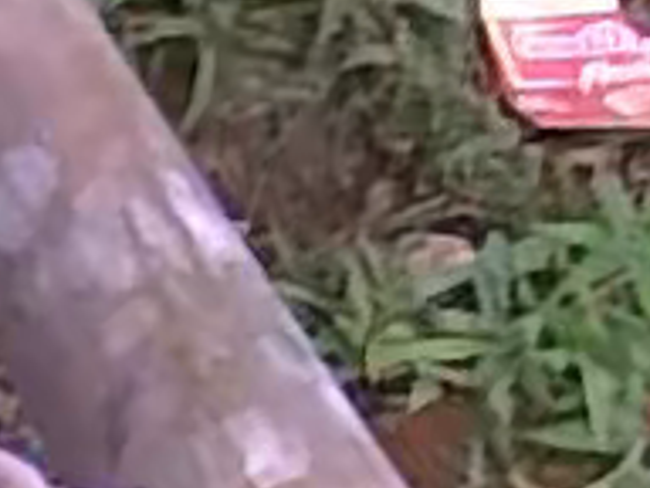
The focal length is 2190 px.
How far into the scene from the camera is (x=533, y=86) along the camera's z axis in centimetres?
83.5

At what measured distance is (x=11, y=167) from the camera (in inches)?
24.00

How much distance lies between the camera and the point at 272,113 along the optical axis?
32.03 inches

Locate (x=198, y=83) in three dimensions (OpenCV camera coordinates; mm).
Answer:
(-47, -59, 806)

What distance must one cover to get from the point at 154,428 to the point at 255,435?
26mm

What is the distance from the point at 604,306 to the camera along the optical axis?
74.5cm

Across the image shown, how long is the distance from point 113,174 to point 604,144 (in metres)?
0.273

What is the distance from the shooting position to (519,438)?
28.32 inches

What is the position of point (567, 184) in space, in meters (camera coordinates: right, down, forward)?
(0.087, -0.021, 0.792)

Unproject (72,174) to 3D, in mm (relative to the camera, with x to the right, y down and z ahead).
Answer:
(-69, -19, 601)

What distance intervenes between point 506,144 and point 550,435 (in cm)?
13.2

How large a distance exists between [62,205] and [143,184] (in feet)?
0.075

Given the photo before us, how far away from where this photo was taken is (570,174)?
0.803 meters

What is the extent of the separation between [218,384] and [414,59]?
11.86 inches

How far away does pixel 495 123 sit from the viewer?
810mm

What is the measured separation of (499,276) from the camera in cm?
75.8

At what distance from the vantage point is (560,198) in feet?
2.568
